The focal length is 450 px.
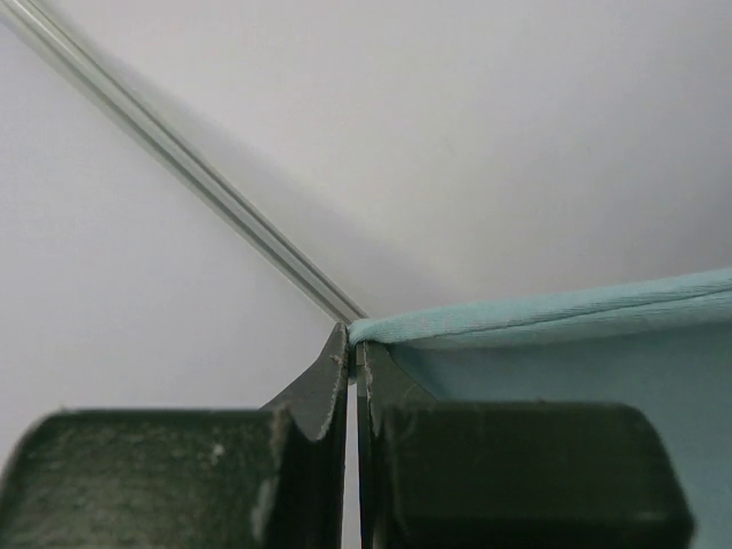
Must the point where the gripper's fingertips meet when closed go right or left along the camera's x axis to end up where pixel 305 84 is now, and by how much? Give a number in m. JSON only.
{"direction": "left", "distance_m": 0.063}

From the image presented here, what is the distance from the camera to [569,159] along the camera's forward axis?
512 mm

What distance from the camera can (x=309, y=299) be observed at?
2.156 ft

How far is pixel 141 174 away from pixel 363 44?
0.974 ft

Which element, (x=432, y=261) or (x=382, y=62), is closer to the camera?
(x=382, y=62)

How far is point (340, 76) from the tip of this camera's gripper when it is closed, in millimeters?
406

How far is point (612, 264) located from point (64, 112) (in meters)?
0.692

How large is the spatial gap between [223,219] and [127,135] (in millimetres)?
143

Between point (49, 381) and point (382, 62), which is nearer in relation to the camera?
point (382, 62)

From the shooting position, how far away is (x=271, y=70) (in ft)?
1.589

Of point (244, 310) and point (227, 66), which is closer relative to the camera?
point (227, 66)

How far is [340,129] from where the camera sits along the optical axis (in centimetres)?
51.8

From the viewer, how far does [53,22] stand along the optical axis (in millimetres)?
470

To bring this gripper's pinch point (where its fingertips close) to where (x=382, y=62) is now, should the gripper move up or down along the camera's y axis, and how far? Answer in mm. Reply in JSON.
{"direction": "up", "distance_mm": 243}

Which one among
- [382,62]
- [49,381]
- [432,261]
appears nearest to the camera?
[382,62]

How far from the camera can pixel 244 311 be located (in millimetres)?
604

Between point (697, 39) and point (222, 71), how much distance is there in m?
0.477

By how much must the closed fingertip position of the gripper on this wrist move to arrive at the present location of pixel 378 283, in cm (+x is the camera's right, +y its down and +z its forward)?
(2.0, -0.9, 52.0)

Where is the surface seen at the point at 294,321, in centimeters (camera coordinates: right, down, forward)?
(-10.3, 6.4, 63.9)

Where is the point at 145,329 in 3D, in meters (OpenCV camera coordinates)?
(-0.271, 0.065, 0.547)

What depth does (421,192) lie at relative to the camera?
56.2 cm

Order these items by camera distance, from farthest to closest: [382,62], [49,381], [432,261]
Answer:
[432,261] → [49,381] → [382,62]

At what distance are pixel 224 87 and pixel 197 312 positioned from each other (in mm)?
274

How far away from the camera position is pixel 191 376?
57.9cm

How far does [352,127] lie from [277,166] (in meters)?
0.109

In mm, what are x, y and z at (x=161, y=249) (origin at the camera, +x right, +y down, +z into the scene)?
(-251, -33, 547)

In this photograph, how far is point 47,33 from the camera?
46.6 centimetres
